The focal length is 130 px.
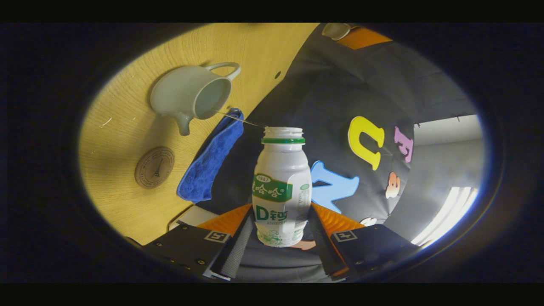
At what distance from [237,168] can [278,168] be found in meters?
0.420

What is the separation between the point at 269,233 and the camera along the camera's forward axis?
4.75 inches

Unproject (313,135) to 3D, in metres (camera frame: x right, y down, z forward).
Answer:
(0.178, -0.134, 0.522)

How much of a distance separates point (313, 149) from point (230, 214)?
48.8 cm

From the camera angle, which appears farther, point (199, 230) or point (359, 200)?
point (359, 200)

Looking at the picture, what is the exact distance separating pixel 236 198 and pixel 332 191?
0.426 metres

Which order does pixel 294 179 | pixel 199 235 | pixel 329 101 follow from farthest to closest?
pixel 329 101 → pixel 294 179 → pixel 199 235

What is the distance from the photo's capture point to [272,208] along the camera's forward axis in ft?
0.362

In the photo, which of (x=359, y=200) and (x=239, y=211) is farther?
(x=359, y=200)

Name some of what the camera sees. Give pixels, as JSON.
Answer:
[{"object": "white teapot", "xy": [191, 95]}, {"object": "round brown coaster", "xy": [154, 167]}, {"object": "white water bottle", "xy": [280, 187]}, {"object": "teapot lid", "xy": [335, 30]}]

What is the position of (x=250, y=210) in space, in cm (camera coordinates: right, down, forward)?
(-2.4, 5.7, 12.9)

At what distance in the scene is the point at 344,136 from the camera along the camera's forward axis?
0.510 m

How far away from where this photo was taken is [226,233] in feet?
0.245

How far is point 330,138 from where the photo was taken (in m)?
0.516

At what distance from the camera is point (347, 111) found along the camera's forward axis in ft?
1.633

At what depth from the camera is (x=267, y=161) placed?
0.108m

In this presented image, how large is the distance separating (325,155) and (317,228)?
490 millimetres

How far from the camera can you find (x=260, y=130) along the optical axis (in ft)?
1.682
